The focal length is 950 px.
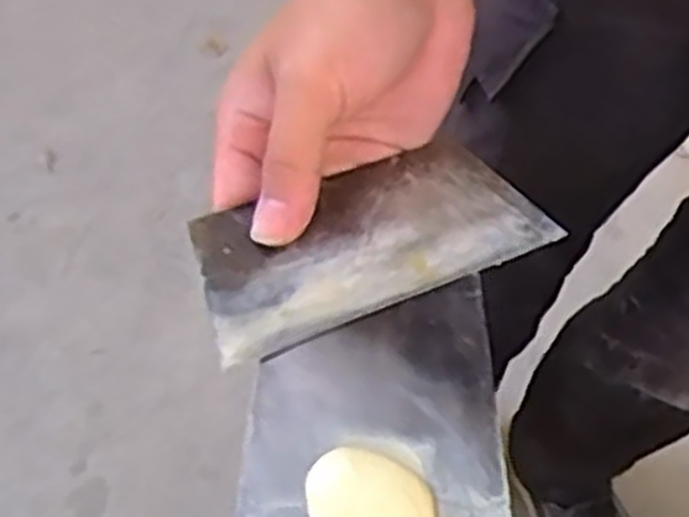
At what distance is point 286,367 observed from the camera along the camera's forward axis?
297mm

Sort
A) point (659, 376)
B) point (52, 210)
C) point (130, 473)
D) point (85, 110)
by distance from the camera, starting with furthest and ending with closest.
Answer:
point (85, 110) > point (52, 210) > point (130, 473) > point (659, 376)

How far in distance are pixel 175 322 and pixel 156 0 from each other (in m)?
0.555

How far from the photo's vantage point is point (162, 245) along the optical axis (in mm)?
1143

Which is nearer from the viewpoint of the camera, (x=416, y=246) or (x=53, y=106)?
(x=416, y=246)

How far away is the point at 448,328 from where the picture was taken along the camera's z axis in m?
0.312

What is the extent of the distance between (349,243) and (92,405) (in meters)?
0.792

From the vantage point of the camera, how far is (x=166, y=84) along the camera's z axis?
4.402 ft

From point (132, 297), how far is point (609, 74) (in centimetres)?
72.0

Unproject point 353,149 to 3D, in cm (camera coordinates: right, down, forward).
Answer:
(0.3, -4.3, 37.7)

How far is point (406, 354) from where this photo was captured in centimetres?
30.3

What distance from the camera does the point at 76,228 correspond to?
1160 mm

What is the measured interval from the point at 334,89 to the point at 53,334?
0.841 metres

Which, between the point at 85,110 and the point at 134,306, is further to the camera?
the point at 85,110

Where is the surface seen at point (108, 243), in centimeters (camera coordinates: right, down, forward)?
(-28.0, -1.8, 114.3)

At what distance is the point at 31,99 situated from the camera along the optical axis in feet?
4.284

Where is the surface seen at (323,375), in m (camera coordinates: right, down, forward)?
(-0.006, 0.036, 0.295)

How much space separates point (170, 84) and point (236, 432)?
54.3 cm

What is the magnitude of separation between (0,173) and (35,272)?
0.595 feet

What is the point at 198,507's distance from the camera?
1.003 metres

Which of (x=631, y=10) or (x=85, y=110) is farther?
(x=85, y=110)

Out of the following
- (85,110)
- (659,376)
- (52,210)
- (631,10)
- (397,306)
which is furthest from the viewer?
(85,110)

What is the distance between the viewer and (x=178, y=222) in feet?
3.841
